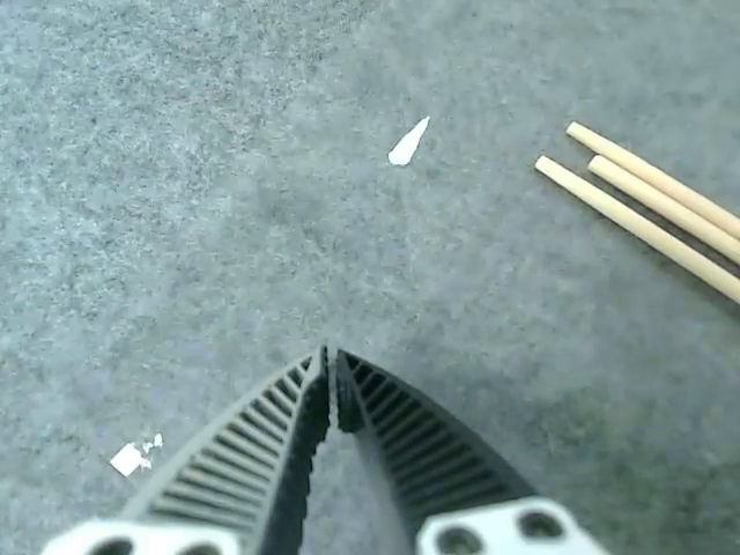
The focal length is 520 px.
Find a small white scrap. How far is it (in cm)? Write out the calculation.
Position in the image: (407, 142)
Edges: (392, 165), (428, 123)
Span in the image = √((428 - 392)² + (165 - 123)²) = 55 px
Real span ≈ 2.0 cm
Depth = focal length × real span / span in the image = 520 × 2.0 / 55 = 18.9 cm
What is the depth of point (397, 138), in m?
0.18
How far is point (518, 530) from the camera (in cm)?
7.2
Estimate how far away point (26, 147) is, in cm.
19.2
